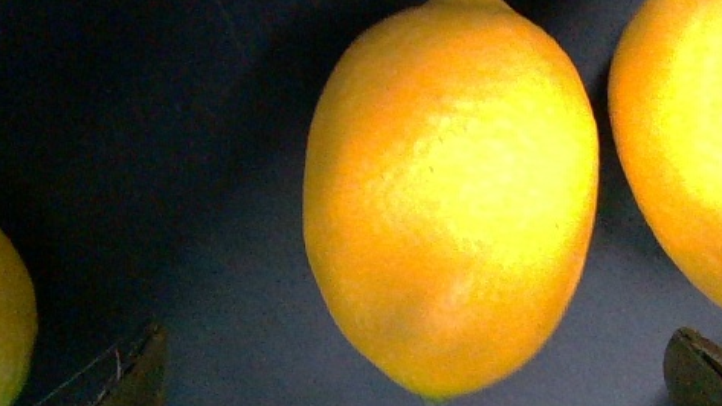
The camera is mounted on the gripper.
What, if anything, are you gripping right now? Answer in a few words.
Nothing at the moment.

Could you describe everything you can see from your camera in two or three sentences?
A yellow-orange fruit that looks like a lemon lies near the middle of a dark surface. Similar fruits are cut off by the right and left edges, the left one looking greener. The dark tips of my gripper show in the two bottom corners.

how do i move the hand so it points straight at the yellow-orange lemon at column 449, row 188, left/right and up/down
0.006 m right, then 0.021 m up

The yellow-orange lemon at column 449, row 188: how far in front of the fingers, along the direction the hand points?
0.016 m

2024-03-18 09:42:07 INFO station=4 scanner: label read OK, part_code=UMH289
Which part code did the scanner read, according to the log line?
The scanner read part code UMH289.

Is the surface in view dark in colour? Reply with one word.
Yes

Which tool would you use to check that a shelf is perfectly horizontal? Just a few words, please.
A spirit level.

